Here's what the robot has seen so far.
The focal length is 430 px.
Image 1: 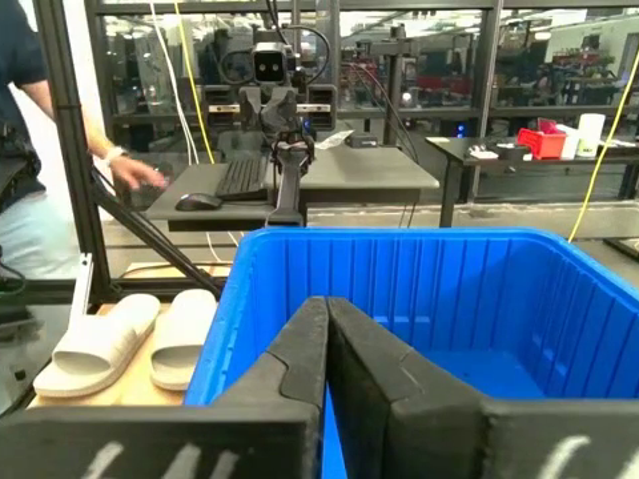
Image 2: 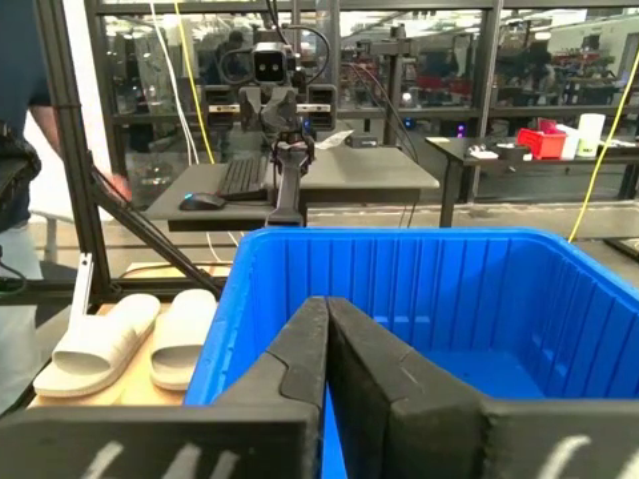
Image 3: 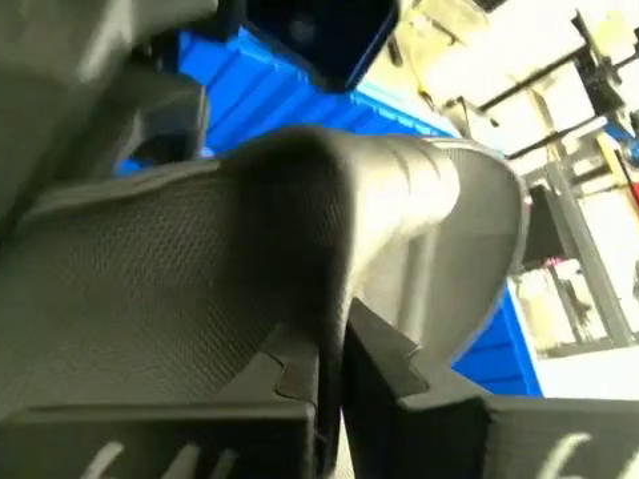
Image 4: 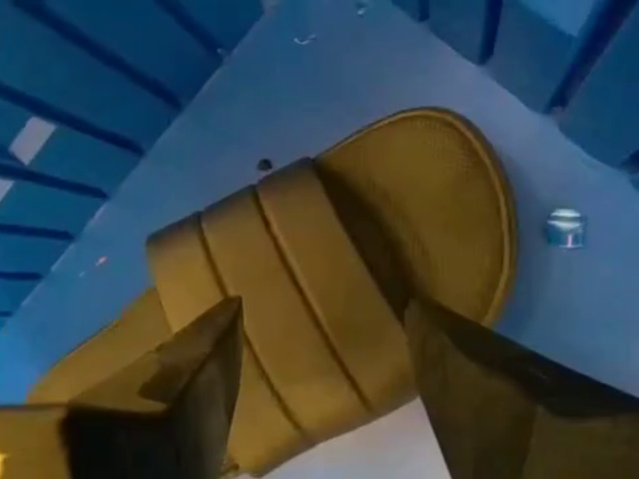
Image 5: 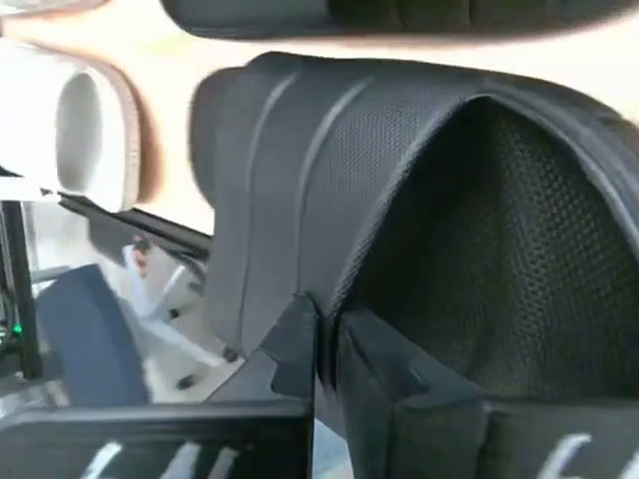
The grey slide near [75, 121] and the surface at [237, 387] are 0.31 m apart.
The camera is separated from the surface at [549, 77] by 0.16 m.
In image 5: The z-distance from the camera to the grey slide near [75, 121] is 0.30 m.
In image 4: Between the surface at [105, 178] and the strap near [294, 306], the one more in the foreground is the strap near [294, 306].
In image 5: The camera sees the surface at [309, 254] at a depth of 0.12 m.
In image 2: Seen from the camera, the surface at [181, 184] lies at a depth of 1.37 m.
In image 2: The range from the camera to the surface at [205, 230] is 1.13 m.
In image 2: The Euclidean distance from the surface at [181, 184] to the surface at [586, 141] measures 2.57 m.
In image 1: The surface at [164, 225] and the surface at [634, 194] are 4.71 m apart.
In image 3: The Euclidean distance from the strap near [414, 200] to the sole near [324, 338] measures 0.05 m.
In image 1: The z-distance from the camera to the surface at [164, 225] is 1.15 m.
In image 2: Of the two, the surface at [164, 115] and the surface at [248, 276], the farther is the surface at [164, 115].
